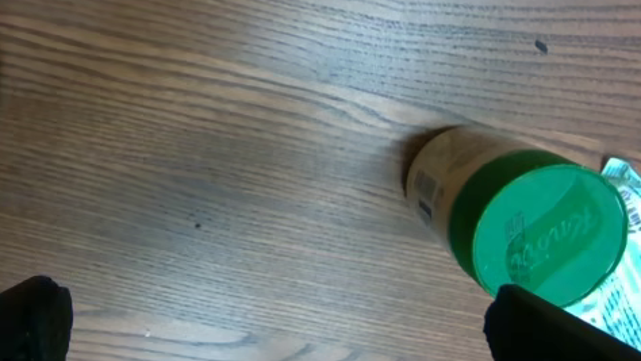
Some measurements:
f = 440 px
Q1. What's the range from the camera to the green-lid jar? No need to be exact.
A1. Measured from the camera, the green-lid jar is 175 mm away.

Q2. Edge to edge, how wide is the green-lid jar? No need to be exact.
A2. The width across the green-lid jar works out to 63 mm.

